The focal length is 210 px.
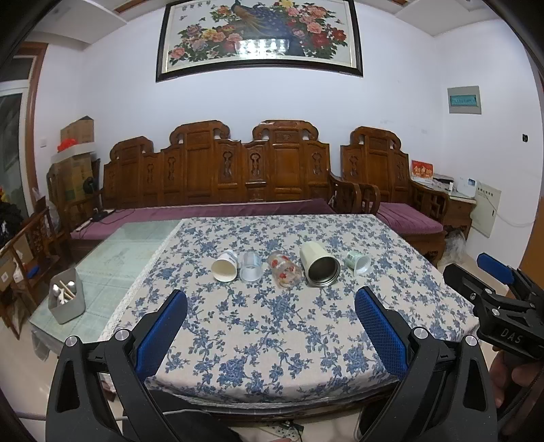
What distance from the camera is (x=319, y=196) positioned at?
1632 millimetres

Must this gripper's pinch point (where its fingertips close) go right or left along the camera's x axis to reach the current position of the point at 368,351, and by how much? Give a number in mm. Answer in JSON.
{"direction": "right", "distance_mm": 190}

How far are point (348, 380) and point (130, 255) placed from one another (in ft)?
2.604

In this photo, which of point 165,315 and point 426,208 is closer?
point 165,315

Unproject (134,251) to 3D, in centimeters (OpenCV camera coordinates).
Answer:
(-54.2, 8.1, 69.0)

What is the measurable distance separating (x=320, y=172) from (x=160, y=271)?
4.564 ft

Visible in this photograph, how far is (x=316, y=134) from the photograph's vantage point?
1.529 metres

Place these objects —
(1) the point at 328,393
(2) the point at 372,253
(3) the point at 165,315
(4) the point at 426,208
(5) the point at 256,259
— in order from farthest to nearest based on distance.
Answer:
(4) the point at 426,208 → (2) the point at 372,253 → (5) the point at 256,259 → (1) the point at 328,393 → (3) the point at 165,315

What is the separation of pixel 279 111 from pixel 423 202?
55.22 inches

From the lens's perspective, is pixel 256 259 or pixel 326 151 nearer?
pixel 256 259

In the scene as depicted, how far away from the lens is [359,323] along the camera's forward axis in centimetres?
40.1

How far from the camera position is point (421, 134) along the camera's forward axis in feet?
4.951

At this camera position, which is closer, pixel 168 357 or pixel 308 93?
pixel 168 357

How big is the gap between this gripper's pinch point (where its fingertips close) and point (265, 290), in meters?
0.407

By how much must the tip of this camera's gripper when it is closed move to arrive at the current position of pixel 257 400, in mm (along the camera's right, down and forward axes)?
(-26, 271, 156)

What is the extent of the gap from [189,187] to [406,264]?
62.03 inches

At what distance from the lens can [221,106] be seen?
1.450 m

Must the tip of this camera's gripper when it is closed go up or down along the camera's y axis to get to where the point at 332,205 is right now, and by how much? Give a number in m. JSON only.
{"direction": "up", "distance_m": 0.225}

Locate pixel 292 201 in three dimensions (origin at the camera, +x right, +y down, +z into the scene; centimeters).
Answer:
(16.2, -23.5, 162.1)

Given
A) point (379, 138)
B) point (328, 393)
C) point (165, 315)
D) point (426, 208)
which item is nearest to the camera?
point (165, 315)

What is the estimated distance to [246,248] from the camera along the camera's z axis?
2.350ft

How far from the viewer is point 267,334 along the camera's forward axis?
0.388m

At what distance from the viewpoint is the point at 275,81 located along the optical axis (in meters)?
1.381

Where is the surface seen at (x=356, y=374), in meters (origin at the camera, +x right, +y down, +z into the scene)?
(0.153, 0.258, 0.288)

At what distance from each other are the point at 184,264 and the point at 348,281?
0.497 metres

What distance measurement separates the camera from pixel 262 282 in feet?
1.812

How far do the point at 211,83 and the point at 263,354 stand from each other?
6.026 ft
